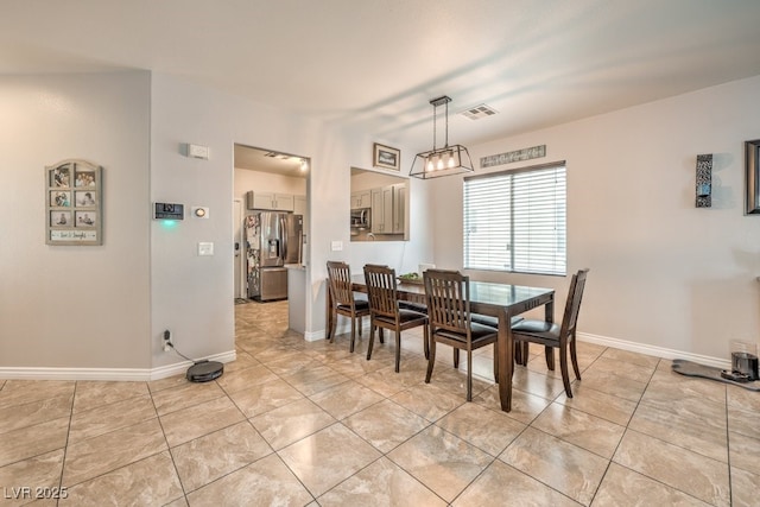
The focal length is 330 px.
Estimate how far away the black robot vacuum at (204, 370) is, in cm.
281.1
